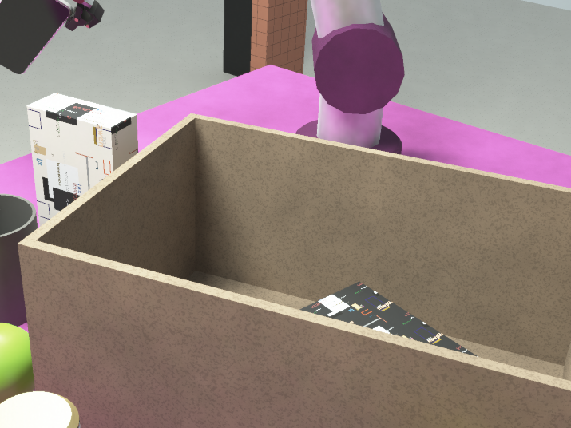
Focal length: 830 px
Let me know the depth of the point at (240, 156).
30 in
Give me the range from the camera to the phone at (21, 25).
40 in
Estimate the camera's range to the point at (109, 255).
26 in
